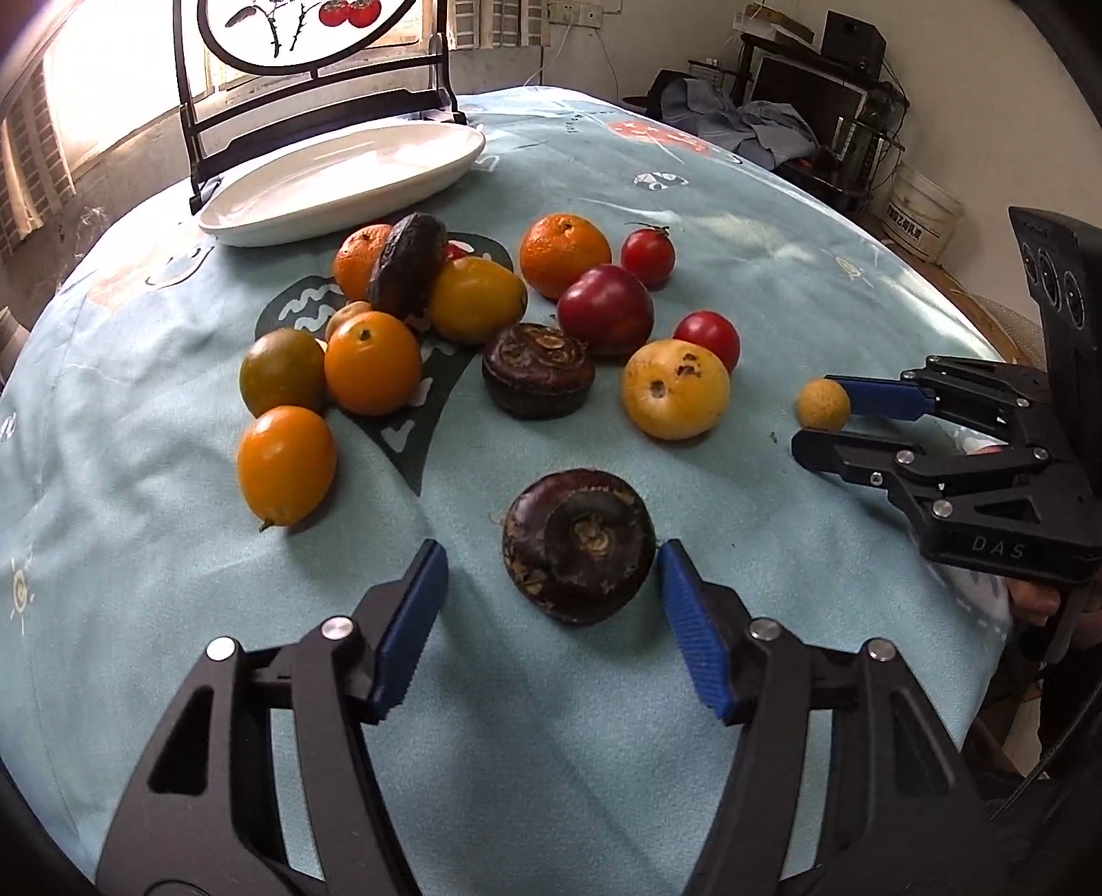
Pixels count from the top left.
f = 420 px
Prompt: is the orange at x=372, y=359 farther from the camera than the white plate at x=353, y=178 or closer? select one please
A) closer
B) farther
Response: A) closer

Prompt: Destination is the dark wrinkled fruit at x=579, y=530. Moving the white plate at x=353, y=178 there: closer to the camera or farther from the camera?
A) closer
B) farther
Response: A) closer

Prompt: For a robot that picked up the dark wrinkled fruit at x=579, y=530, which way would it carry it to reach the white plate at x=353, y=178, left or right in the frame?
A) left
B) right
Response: A) left

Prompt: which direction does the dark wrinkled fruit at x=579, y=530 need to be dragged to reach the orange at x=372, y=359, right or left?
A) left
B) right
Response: A) left

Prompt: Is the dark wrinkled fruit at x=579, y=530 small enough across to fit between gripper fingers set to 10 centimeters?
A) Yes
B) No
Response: A) Yes

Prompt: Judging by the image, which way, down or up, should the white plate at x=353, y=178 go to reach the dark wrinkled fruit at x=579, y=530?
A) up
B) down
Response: B) down

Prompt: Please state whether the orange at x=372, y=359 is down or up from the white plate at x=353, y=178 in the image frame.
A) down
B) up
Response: A) down

